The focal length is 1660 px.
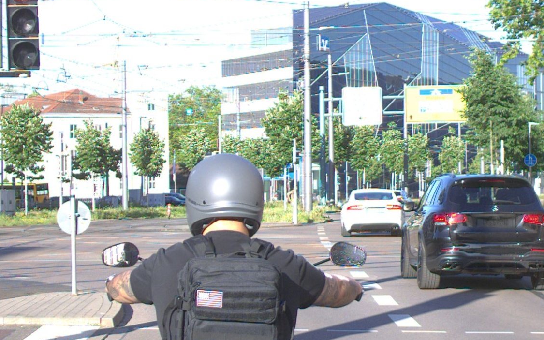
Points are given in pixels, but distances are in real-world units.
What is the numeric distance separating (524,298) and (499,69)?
176ft

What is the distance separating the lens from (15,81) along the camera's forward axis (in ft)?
46.0

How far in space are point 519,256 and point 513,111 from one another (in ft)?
174

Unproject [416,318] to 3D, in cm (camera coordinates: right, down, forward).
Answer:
(163, 166, 1869)

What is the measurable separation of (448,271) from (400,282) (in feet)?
9.45

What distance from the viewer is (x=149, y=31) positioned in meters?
47.6

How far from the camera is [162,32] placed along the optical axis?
42.3 meters

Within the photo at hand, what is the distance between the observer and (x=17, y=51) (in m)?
13.6

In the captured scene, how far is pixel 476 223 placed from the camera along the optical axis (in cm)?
2194

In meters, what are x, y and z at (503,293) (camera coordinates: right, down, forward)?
(3.17, 1.68, 22.63)

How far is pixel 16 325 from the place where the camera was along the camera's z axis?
672 inches

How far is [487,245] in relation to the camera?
71.9 feet

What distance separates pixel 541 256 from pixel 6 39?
10.2m

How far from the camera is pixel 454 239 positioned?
21938mm

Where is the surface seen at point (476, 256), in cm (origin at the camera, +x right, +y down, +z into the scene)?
(271, 113, 2191)

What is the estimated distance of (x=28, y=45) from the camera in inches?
545
